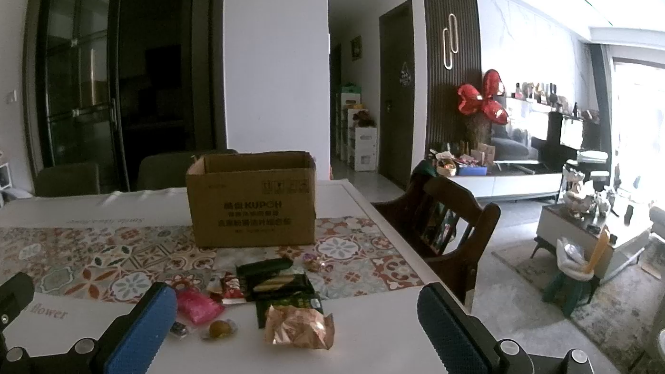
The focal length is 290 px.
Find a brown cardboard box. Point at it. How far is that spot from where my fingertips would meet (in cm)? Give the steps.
Where the fingertips would meet: pixel (300, 277), depth ~ 12.9 cm
Brown cardboard box: pixel (246, 200), depth ~ 51.1 cm
Ahead = object depth - fingertip depth = 51.1 - 12.9 = 38.2 cm
Right of the fingertips ~ -9.1 cm
Down from the fingertips ~ -2.9 cm
Straight-line distance = sqrt(ahead**2 + right**2 + down**2) = sqrt(38.2**2 + (-9.1)**2 + (-2.9)**2) = 39.4 cm
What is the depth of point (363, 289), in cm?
41.9
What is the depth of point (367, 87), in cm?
391.6
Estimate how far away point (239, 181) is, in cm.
49.7
